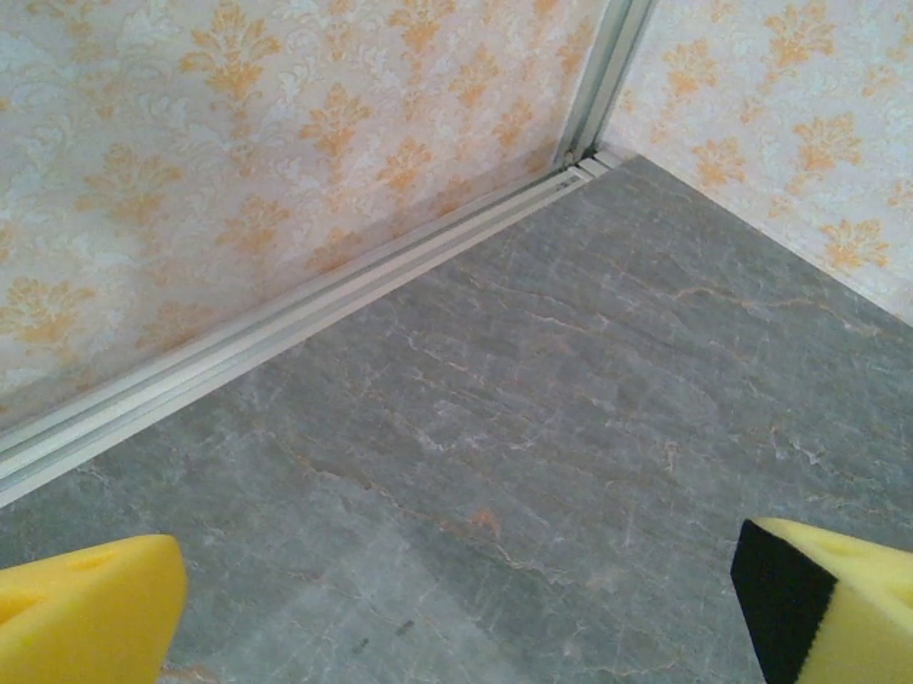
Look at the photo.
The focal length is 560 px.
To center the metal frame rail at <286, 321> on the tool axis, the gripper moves 12.3 centimetres left and 8.9 centimetres down.
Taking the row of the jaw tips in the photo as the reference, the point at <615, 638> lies below it.
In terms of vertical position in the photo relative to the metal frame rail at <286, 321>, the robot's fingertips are further down.
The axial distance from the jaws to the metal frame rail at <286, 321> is 29.7 centimetres.
